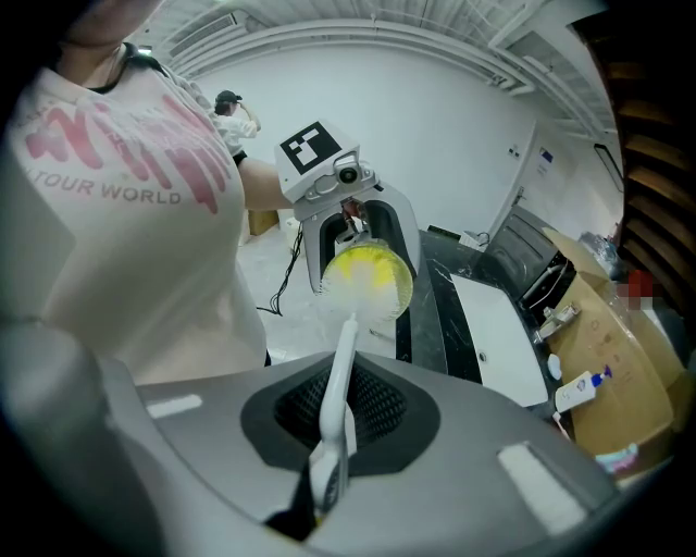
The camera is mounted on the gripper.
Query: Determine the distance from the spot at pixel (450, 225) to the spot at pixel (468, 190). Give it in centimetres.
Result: 53cm
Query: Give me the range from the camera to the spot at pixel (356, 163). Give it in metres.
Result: 0.14m
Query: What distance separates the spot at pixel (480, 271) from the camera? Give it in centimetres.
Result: 56cm
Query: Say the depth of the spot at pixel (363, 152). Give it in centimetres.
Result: 179cm
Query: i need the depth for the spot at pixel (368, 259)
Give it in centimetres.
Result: 13cm
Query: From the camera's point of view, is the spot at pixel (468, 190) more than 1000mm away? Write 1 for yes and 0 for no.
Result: 1
